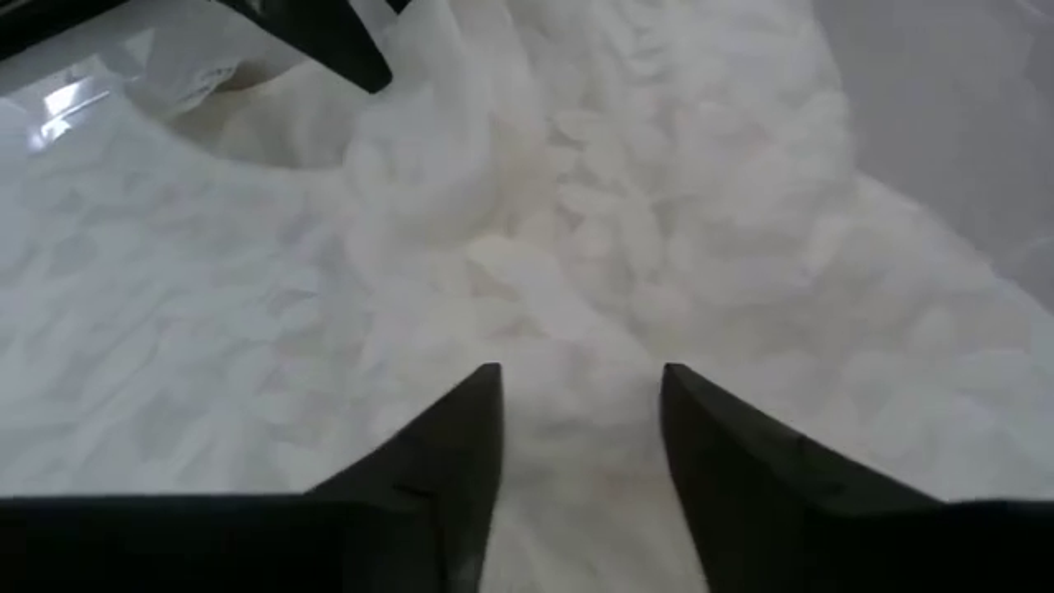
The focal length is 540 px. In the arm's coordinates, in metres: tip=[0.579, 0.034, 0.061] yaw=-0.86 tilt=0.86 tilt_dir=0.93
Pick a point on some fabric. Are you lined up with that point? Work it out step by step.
Fabric: at (587, 211)
Spot straight below the gripper: (601, 429)
Error right in the picture: about 0.000 m
Error up in the picture: about 0.061 m
Picture right, in the arm's axes = (cos(yaw), sin(yaw)) = (cos(-0.86), sin(-0.86)) = (0.652, -0.758)
Picture up, in the arm's axes = (-sin(yaw), cos(yaw)) = (0.758, 0.652)
Move = error right * picture right + error up * picture up = 0.000 * (0.652, -0.758) + 0.061 * (0.758, 0.652) = (0.046, 0.040) m
Target = tip + move = (0.579, 0.034) + (0.046, 0.040) = (0.625, 0.074) m
Length of the move = sqrt(0.046^2 + 0.040^2) = 0.061 m
Lined up (within 0.02 m)? 0.061 >= 0.02, so no
